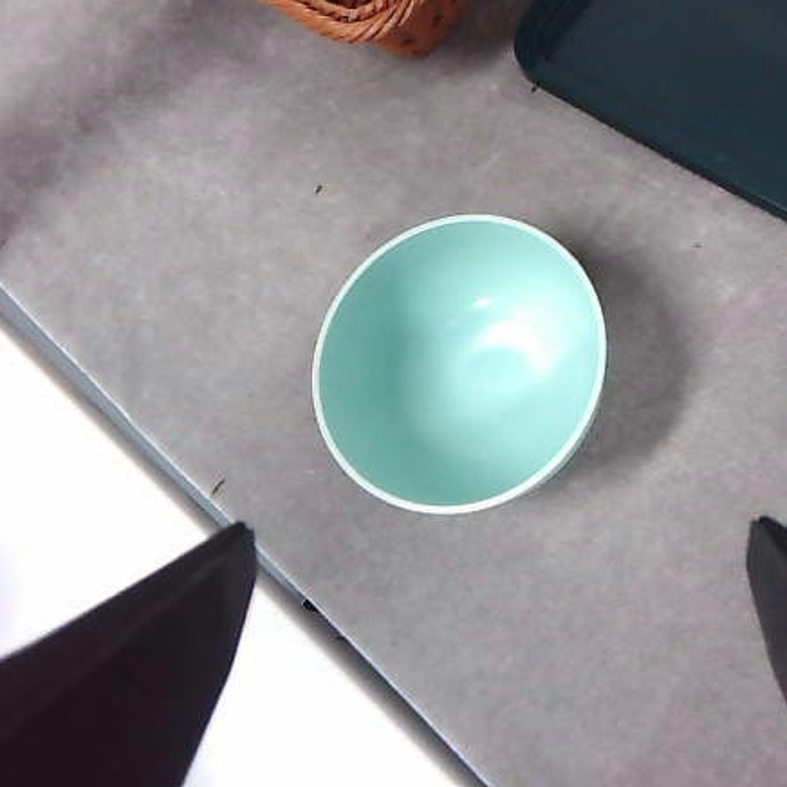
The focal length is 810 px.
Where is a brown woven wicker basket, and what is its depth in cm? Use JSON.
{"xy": [401, 6], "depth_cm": 36.1}
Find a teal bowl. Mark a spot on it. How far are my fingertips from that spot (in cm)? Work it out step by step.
Where the fingertips would meet: at (508, 546), depth ≈ 12.3 cm
Teal bowl: at (461, 352), depth ≈ 36.9 cm
Forward = object depth - fingertip depth = 36.9 - 12.3 = 24.6 cm
Right of the fingertips ≈ -1.9 cm
Down from the fingertips ≈ -2.9 cm
Distance = √(forward² + right² + down²) = √(24.6² + (-1.9)² + (-2.9)²) = 24.8 cm
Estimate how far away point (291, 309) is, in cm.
40.5
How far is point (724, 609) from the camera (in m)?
0.308
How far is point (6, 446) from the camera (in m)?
0.431
